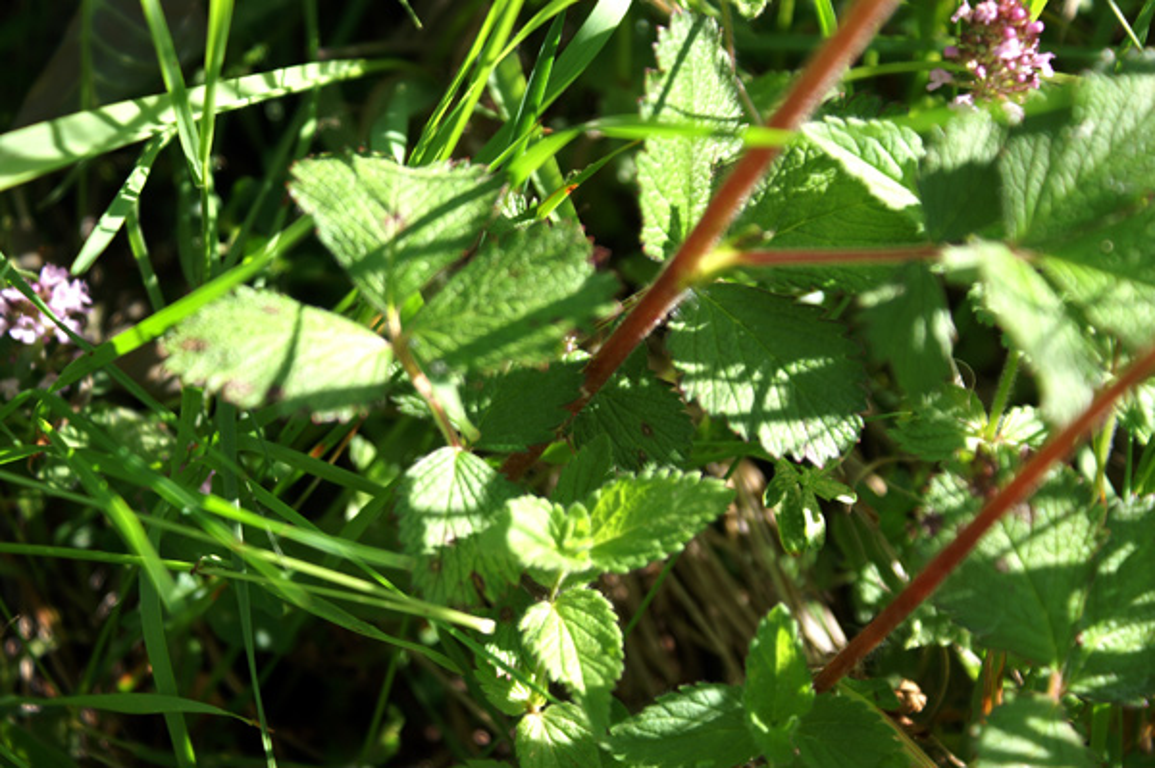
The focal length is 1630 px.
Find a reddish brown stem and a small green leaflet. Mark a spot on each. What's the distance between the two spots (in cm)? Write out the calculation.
Reddish brown stem: at (834, 256), depth ≈ 20.5 cm
Small green leaflet: at (682, 102), depth ≈ 24.2 cm
Gap across the image ≈ 3.1 cm
Depth gap = 24.2 − 20.5 = 3.7 cm
Distance = √(gap across the image² + depth gap²) = √(3.1² + 3.7²) = 4.8 cm
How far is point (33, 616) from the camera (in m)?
0.316
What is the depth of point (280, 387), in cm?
21.1
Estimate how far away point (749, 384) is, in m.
0.237
